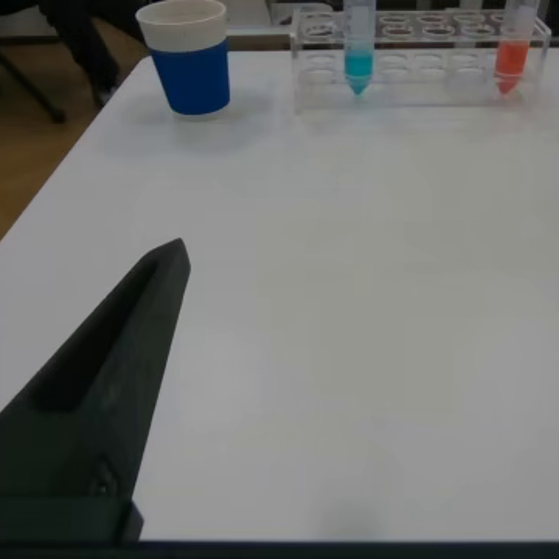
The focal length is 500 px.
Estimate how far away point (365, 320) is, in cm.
30.1
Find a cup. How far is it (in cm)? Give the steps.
Pixel: (184, 24)
Opposite edges: (153, 59), (227, 56)
Apparent size = √((227 - 153)² + (59 - 56)²) = 74 px
Real size ≈ 6.6 cm
Depth = focal length × real size / apparent size = 500 × 6.6 / 74 = 44.6 cm
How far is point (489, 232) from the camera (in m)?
0.361
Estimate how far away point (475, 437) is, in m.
0.247
